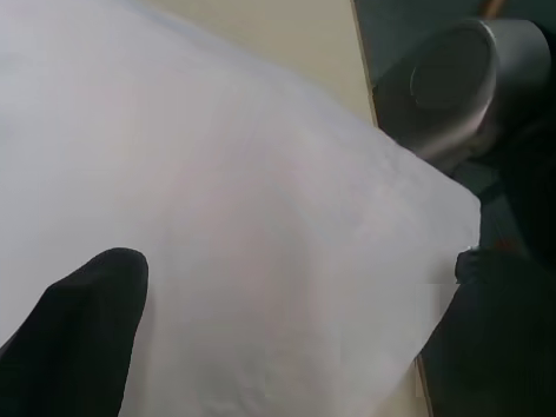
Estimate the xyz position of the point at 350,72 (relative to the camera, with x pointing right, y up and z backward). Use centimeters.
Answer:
(2.4, 4.4, -15.4)

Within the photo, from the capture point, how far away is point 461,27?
0.31 m

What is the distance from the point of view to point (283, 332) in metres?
0.10

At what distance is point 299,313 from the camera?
0.345 feet

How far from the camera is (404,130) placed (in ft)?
1.08

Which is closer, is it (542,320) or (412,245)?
(542,320)

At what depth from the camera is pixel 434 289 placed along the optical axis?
10.7 cm

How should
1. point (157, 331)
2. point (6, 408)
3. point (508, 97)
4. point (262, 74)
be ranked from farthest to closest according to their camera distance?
point (508, 97) > point (262, 74) > point (157, 331) > point (6, 408)

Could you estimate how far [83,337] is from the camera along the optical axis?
0.07 meters

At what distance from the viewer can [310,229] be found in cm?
11.3

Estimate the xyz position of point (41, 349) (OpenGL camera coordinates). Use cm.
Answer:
(-3.3, -2.0, -6.2)

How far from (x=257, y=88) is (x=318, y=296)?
6.5cm

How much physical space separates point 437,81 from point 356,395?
10.23 inches

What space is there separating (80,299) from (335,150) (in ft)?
0.26

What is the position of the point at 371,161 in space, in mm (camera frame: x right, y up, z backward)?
(25, 12, -126)

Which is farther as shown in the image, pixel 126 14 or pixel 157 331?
pixel 126 14

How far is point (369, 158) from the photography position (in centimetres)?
12.6

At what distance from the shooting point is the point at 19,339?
6.3cm

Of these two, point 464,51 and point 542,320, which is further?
point 464,51

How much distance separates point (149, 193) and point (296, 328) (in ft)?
0.16

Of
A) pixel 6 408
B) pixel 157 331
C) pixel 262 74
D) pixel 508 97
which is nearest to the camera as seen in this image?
pixel 6 408

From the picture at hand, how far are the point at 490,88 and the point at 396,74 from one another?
0.249 ft
